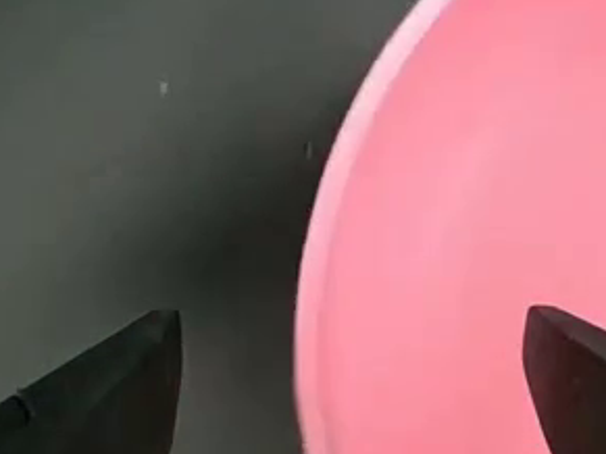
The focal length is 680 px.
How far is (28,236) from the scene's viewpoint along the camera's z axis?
0.559ft

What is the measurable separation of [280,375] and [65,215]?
0.07 m

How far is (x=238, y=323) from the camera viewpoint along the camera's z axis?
0.574 feet

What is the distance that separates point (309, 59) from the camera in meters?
0.17

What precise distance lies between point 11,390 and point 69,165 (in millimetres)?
60

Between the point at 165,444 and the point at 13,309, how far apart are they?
94mm

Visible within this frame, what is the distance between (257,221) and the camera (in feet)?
0.57

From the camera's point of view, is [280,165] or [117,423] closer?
[117,423]

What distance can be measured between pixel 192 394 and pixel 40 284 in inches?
1.91

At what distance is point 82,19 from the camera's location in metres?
0.17

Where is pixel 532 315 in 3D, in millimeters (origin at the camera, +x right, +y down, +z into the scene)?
(36, 14, 106)

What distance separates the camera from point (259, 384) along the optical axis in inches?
6.96

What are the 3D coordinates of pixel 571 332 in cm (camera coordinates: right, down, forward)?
(3.7, 1.5, 9.4)

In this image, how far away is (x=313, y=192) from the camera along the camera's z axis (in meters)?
0.17

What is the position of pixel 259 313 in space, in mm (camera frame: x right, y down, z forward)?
(-11, 22, 175)

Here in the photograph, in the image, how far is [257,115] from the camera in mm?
171

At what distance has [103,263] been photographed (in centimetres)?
17.2

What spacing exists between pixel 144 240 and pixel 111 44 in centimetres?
5.0
